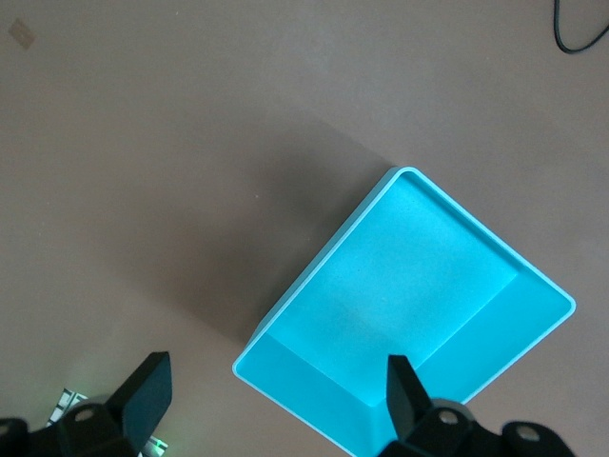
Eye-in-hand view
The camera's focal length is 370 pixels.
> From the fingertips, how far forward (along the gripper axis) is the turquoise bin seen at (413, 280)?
12.8 inches
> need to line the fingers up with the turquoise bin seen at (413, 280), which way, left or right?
Right
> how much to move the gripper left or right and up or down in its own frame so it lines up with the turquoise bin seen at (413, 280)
Right: 6.2 inches, down: 1.8 inches
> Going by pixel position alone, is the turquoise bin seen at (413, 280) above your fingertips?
Yes
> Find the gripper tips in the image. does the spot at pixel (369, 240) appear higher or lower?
Higher
